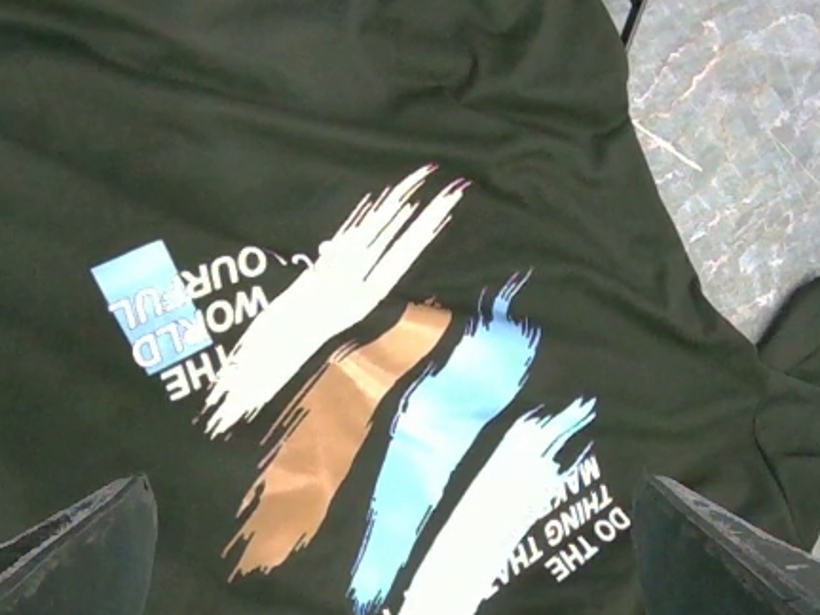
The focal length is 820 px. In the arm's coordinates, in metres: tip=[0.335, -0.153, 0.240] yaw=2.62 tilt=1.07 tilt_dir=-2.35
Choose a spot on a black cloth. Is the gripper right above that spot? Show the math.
Black cloth: at (40, 171)
Where the gripper would land: (175, 498)
Gap right in the image ≈ -0.059 m
Gap up in the image ≈ 0.131 m
Image right, in the arm's axes = (cos(yaw), sin(yaw)) = (cos(2.62), sin(2.62)) = (-0.867, 0.498)
Image up, in the arm's axes = (-sin(yaw), cos(yaw)) = (-0.498, -0.867)
Move = gap right × image right + gap up × image up = -0.059 × (-0.867, 0.498) + 0.131 × (-0.498, -0.867) = (-0.014, -0.143) m
Goal = tip + move = (0.335, -0.153) + (-0.014, -0.143) = (0.321, -0.296) m
Distance to move = √((-0.014)² + (-0.143)²) = 0.144 m
Lined up (within 0.02 m)? 0.144 ≥ 0.02, so no
